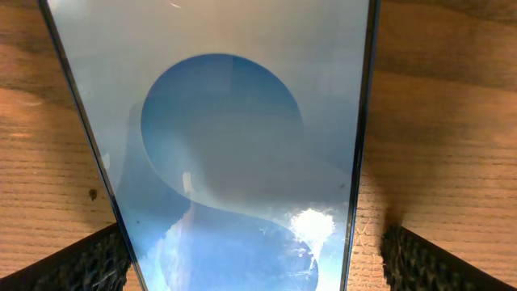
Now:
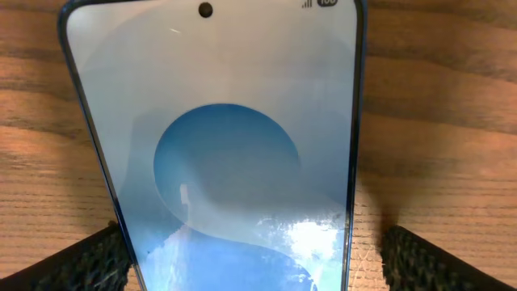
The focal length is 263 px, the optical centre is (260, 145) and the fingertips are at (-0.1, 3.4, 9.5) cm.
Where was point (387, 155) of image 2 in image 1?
[390, 118]
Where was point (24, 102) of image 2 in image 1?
out of view
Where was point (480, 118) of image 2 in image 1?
[497, 75]
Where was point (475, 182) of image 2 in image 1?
[487, 150]
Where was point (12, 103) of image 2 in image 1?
out of view
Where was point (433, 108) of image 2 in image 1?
[444, 63]
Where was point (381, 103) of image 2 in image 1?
[385, 56]
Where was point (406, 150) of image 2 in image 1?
[412, 113]
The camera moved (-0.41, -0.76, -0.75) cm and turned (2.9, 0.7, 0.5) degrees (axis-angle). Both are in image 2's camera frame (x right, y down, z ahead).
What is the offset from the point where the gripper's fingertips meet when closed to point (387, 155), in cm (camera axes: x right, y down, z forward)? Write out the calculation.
Match in image 1: (390, 118)
Lens distortion: small
Without the rotation = (390, 118) rotated by (-2.9, -0.7, -0.5) degrees = (385, 130)
Shift in y = 130 - 155 = -25 px
Pixels from centre = 130 - 145 = -15 px
Depth = (focal length · move down - pixels from centre · move ahead) / shift = (263 · (-0.76) - (-15) · (-0.75)) / (-25) = (-199.88 - 11.25) / (-25) = -211.13 / (-25) = 8.4 cm
Right of the camera = (x - centre x) · depth / focal length = (387 - 260) · 8.4 / 263 = 4.1 cm
Down from the camera = (y - centre y) · depth / focal length = (155 - 145) · 8.4 / 263 = 0.3 cm
Offset = (right, down, depth) - fingertips = (4.1, 0.3, 8.4) - (-0.1, 3.4, 9.5) = (4.2, -3.1, -1.1) cm
Between the fingers? no
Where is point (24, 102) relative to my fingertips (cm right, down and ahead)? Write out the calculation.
Match in image 1: out of view, so can't triangulate
Estimated depth ≈ 7.8 cm
Right of the camera = (x - centre x) · depth / focal length = (24 - 260) · 7.8 / 263 = -7.0 cm
Down from the camera = (y - centre y) · depth / focal length = (102 - 145) · 7.8 / 263 = -1.3 cm
Offset = (right, down, depth) - fingertips = (-7.0, -1.3, 7.8) - (-0.1, 3.4, 9.5) = (-6.9, -4.7, -1.7) cm
Between the fingers? no
